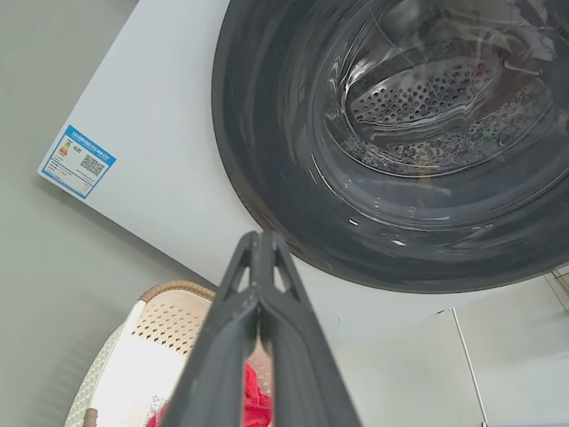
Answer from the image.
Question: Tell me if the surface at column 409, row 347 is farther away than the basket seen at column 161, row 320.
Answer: yep

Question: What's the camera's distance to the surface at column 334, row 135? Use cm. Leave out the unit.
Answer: 45.9

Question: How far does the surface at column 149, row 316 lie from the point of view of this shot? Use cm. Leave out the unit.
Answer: 48.4

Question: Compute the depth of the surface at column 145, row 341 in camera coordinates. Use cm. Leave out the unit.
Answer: 50.2

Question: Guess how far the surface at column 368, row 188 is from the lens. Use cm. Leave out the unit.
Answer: 50.2

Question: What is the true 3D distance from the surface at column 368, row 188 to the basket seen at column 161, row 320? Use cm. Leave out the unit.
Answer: 32.3

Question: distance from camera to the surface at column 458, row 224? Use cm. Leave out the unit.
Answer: 51.0

